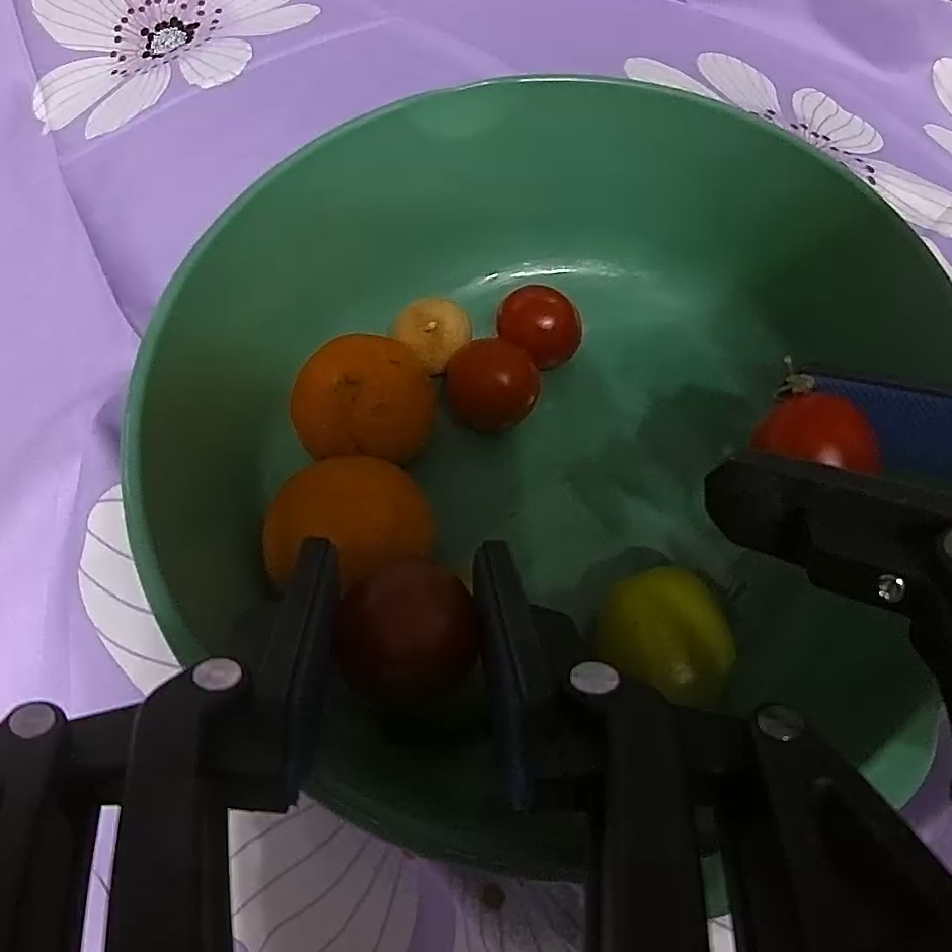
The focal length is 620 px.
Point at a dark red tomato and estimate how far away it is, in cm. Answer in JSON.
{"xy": [538, 319], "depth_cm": 19.4}
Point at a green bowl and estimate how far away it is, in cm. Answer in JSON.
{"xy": [712, 250], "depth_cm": 19.3}
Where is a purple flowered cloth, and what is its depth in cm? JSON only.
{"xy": [194, 21], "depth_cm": 42.5}
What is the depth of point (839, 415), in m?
0.096
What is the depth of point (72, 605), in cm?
16.0
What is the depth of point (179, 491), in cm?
13.2
